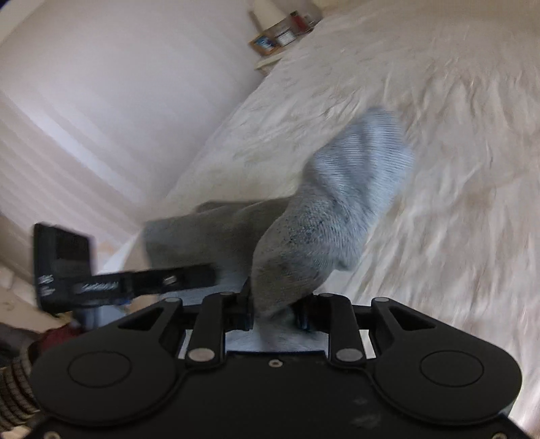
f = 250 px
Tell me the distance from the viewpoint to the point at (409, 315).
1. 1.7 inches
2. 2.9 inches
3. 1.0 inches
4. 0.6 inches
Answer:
2
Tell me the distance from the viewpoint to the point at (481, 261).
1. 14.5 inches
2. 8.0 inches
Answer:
2
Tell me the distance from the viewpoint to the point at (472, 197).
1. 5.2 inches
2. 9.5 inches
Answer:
2
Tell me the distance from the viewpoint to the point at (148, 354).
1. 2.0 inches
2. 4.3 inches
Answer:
1
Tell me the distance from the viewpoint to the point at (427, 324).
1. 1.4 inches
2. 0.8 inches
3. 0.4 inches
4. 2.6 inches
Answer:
4
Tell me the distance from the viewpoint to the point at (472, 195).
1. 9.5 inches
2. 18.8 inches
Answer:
1
